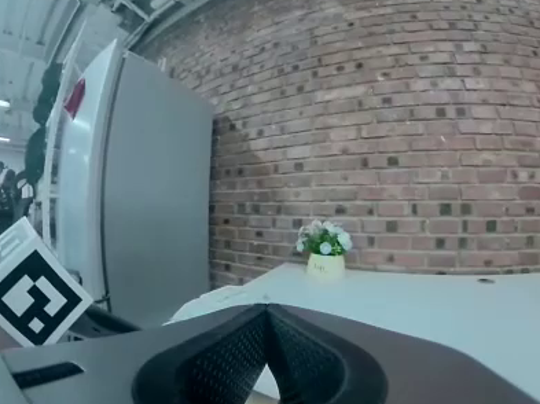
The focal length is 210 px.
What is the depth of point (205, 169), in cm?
89.1
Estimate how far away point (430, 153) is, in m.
0.61
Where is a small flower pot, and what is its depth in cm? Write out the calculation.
Position in the image: (320, 265)
Edge pixels: (308, 266), (344, 268)
Apparent size = √((344 - 308)² + (268 - 266)²) = 36 px
True size ≈ 11.4 cm
Distance = focal length × true size / apparent size = 210 × 11.4 / 36 = 66.5 cm
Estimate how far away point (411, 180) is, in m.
0.64
